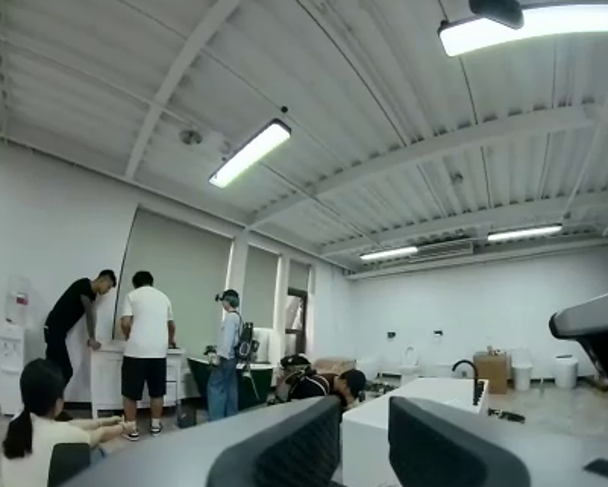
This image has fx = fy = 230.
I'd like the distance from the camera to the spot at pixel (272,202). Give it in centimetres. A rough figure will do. 351
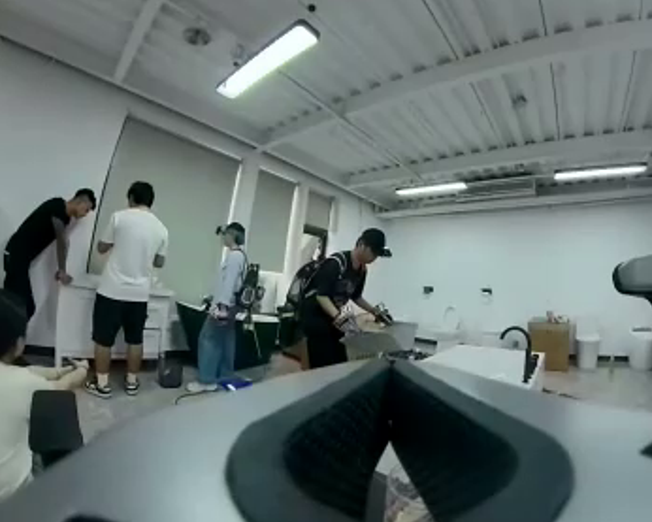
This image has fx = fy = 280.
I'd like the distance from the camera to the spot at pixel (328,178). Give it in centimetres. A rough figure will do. 444
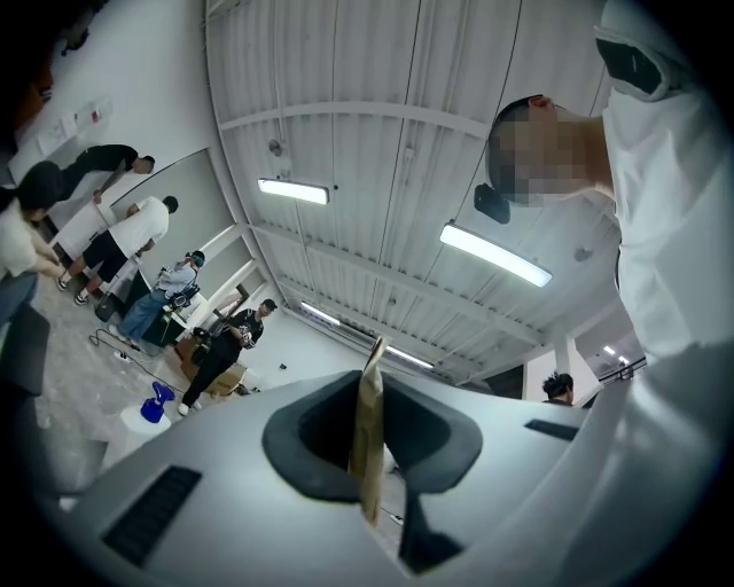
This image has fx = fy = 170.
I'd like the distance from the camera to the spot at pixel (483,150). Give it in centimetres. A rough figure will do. 102
